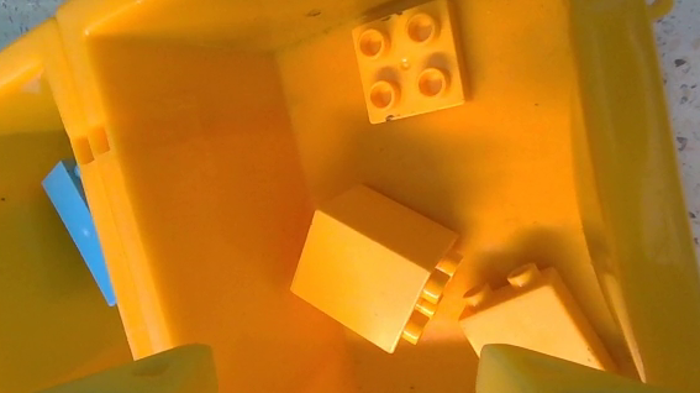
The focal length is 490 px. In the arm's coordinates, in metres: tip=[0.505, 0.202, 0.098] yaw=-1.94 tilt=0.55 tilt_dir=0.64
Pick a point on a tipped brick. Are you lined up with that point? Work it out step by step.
Tipped brick: pixel (368, 263)
Spot straight below the gripper: (423, 285)
Error right in the picture ≈ -0.017 m
Error up in the picture ≈ 0.004 m
Picture right, in the arm's axes = (cos(yaw), sin(yaw)) = (cos(-1.94), sin(-1.94)) = (-0.361, -0.933)
Picture up, in the arm's axes = (-sin(yaw), cos(yaw)) = (0.933, -0.361)
Move = error right × picture right + error up × picture up = -0.017 × (-0.361, -0.933) + 0.004 × (0.933, -0.361) = (0.010, 0.014) m
Goal = tip + move = (0.505, 0.202) + (0.010, 0.014) = (0.515, 0.216) m
Distance to move = √(0.010² + 0.014²) = 0.017 m
Lined up (within 0.02 m)? 0.017 < 0.02, so yes
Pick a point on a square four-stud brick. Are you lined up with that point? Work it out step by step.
Square four-stud brick: pixel (410, 59)
Spot straight below the gripper: (423, 285)
Error right in the picture ≈ -0.012 m
Error up in the picture ≈ 0.063 m
Picture right, in the arm's axes = (cos(yaw), sin(yaw)) = (cos(-1.94), sin(-1.94)) = (-0.361, -0.933)
Picture up, in the arm's axes = (-sin(yaw), cos(yaw)) = (0.933, -0.361)
Move = error right × picture right + error up × picture up = -0.012 × (-0.361, -0.933) + 0.063 × (0.933, -0.361) = (0.063, -0.012) m
Goal = tip + move = (0.505, 0.202) + (0.063, -0.012) = (0.568, 0.190) m
Distance to move = √(0.063² + (-0.012)²) = 0.064 m
Lined up (within 0.02 m)? 0.064 ≥ 0.02, so no
